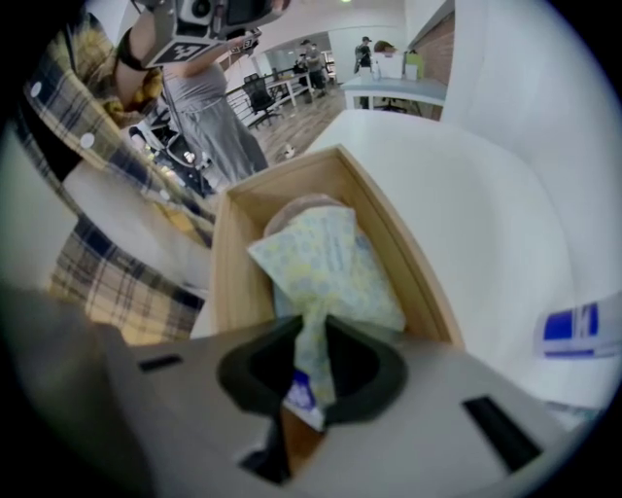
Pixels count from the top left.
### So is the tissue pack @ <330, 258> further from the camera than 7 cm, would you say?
Yes.

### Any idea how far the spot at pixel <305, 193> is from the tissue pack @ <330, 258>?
7.7 cm.

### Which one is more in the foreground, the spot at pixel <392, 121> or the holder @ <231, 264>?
The holder @ <231, 264>.

